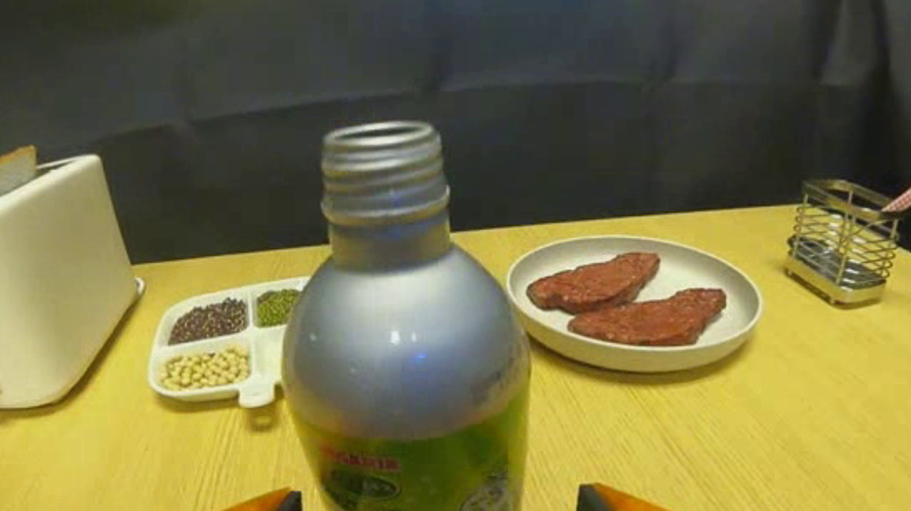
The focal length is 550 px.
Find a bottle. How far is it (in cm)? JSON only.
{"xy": [410, 396], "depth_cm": 10.6}
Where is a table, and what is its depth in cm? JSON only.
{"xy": [860, 446], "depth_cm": 23.8}
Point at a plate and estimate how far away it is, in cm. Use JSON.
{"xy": [625, 357], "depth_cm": 31.8}
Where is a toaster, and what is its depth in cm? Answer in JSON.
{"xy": [15, 277], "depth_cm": 26.3}
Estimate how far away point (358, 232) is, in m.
0.107
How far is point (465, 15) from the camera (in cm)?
59.1
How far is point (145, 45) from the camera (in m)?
0.517
